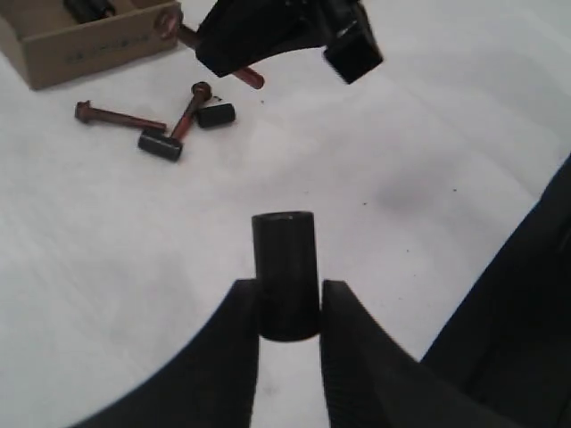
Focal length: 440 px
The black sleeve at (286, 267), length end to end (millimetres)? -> 34 mm.
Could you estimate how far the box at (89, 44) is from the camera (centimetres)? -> 40.3 cm.
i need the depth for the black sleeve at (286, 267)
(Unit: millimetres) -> 116 mm.
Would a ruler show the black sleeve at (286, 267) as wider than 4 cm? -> No.
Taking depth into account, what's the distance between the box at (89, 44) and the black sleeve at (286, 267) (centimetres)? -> 37.2 cm.
